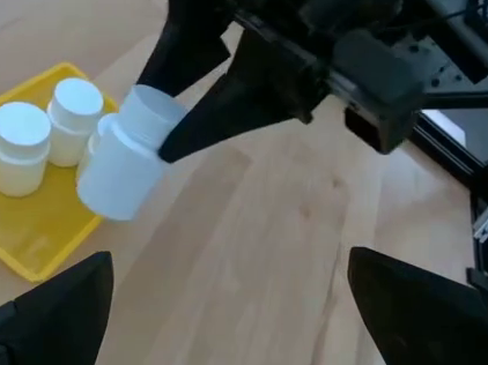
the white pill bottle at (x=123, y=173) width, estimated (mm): 39
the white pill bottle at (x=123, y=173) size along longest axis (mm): 78
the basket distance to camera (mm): 290
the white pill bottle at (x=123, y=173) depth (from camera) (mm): 206
